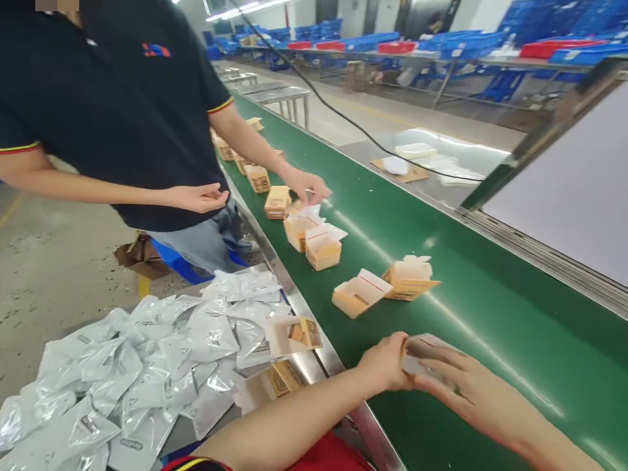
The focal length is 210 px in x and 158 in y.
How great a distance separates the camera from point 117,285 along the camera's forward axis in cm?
147.0

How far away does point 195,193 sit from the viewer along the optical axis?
43.7cm

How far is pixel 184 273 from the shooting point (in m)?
1.039

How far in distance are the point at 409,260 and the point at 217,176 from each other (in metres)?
0.538

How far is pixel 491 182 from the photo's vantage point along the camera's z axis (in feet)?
2.178

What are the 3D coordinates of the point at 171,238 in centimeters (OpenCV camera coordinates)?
(-46.5, 1.4, 63.6)

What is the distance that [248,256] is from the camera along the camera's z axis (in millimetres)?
1558

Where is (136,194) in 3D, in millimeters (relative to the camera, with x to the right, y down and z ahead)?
(-377, -116, 407)

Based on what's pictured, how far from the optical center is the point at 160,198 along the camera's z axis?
41.8 cm

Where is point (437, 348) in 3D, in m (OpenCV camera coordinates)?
(0.194, 0.238, 0.342)

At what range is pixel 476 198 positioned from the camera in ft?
2.346

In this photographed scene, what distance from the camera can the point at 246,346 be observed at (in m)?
0.430

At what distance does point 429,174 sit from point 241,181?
85.8 cm

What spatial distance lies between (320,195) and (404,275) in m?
0.304

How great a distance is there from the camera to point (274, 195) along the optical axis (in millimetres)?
764
